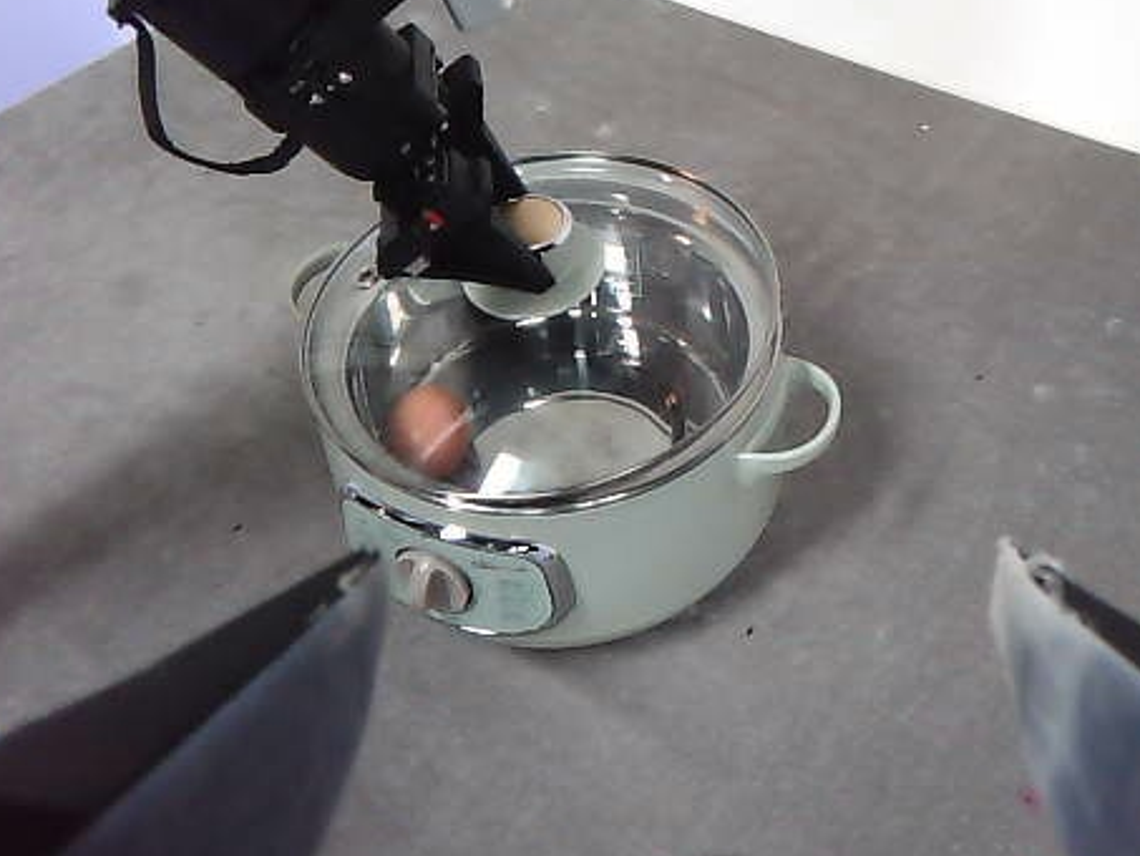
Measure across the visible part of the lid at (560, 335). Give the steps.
Physical size ≈ 23.7 cm
Opposite edges: (329, 438), (766, 244)
Apparent size = √((766 − 329)² + (438 − 244)²) = 478 px
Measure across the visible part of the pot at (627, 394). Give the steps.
Physical size ≈ 23.0 cm
Opposite edges: (342, 502), (779, 309)
Apparent size = √((779 − 342)² + (502 − 309)²) = 478 px
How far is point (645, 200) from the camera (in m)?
0.615
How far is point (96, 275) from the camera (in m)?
0.784
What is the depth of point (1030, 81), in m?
0.903
